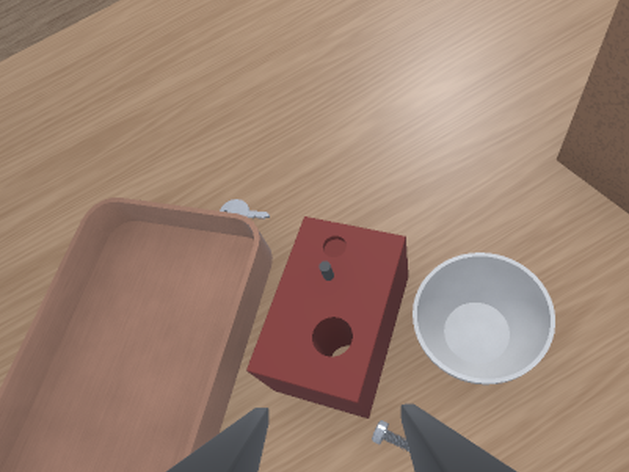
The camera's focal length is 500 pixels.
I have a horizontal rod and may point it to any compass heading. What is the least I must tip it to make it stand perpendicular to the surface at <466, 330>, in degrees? Approximately 90°.
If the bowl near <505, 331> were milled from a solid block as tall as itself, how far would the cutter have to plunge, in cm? Approximately 3.8 centimeters.
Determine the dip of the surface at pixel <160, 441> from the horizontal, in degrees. Approximately 0°.
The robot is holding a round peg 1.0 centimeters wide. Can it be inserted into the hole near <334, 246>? Yes.
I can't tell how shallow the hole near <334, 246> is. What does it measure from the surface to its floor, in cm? Approximately 0.5 centimeters.
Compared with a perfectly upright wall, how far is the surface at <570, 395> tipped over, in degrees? Approximately 90°.
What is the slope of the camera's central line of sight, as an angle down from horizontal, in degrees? Approximately 59°.
